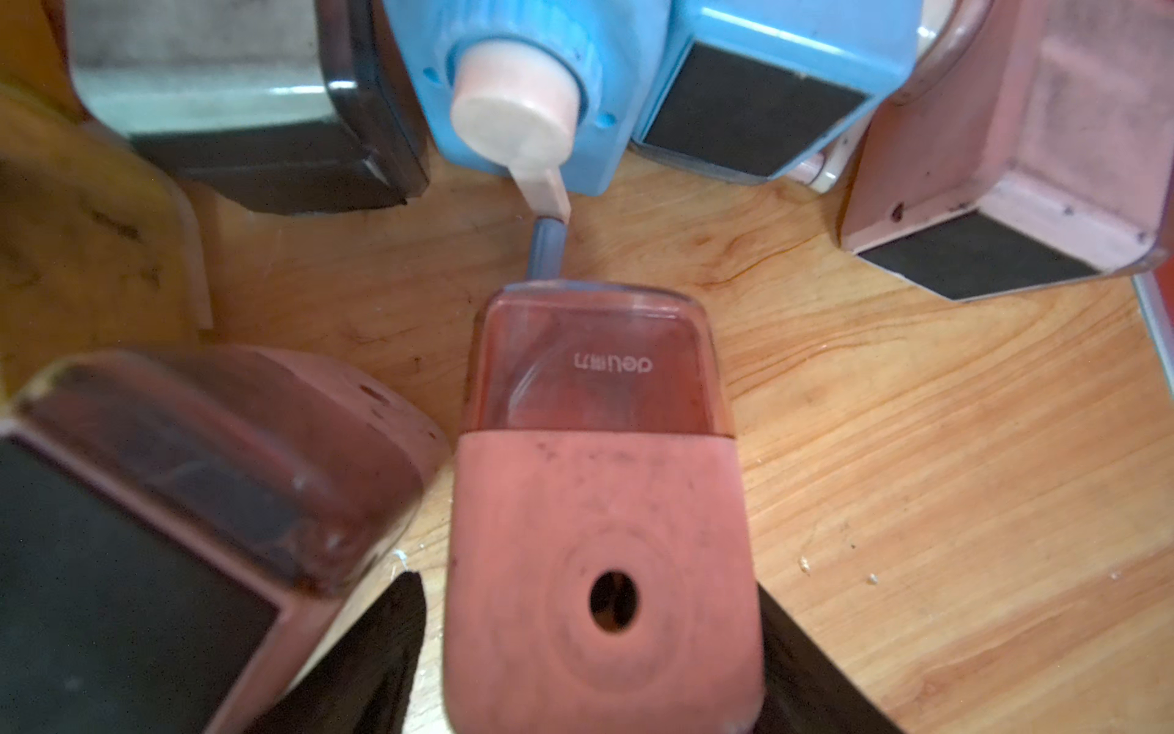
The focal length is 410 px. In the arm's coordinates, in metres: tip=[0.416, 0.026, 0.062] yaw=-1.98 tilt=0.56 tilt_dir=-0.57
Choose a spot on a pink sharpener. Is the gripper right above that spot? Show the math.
Pink sharpener: pixel (597, 482)
Spot straight below the gripper: (577, 593)
Error right in the picture ≈ -0.001 m
Error up in the picture ≈ 0.029 m
Picture right, in the arm's axes = (cos(yaw), sin(yaw)) = (cos(-1.98), sin(-1.98)) = (-0.398, -0.917)
Picture up, in the arm's axes = (-sin(yaw), cos(yaw)) = (0.917, -0.398)
Move = error right × picture right + error up × picture up = -0.001 × (-0.398, -0.917) + 0.029 × (0.917, -0.398) = (0.027, -0.011) m
Target = tip + move = (0.416, 0.026) + (0.027, -0.011) = (0.443, 0.015) m
Length of the move = √(0.027² + (-0.011)²) = 0.029 m
Lined up (within 0.02 m)? 0.029 ≥ 0.02, so no
